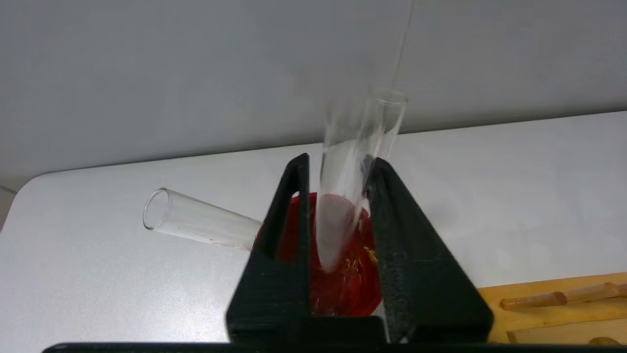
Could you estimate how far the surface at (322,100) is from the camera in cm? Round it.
From the viewpoint of this photo, the surface at (322,100) is 28 cm away.
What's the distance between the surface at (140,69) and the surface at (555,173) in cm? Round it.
The surface at (555,173) lies at a distance from the surface at (140,69) of about 37 cm.
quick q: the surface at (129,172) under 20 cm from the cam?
No
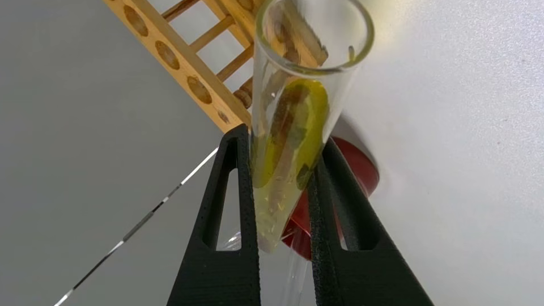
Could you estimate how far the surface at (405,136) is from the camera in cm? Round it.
From the viewpoint of this photo, the surface at (405,136) is 27 cm away.
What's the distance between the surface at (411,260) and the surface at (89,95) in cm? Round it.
The surface at (89,95) lies at a distance from the surface at (411,260) of about 41 cm.
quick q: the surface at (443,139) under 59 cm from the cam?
Yes
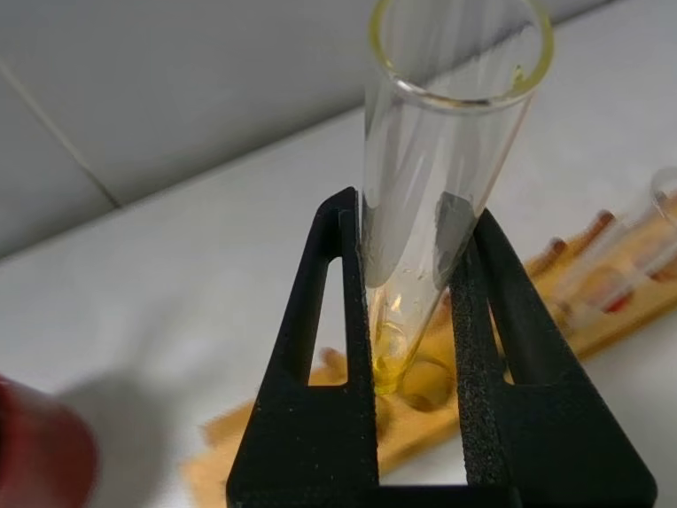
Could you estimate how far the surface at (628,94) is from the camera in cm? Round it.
From the viewpoint of this photo, the surface at (628,94) is 39 cm away.
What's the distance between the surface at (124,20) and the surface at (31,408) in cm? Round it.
The surface at (31,408) lies at a distance from the surface at (124,20) of about 18 cm.
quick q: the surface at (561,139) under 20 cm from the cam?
No
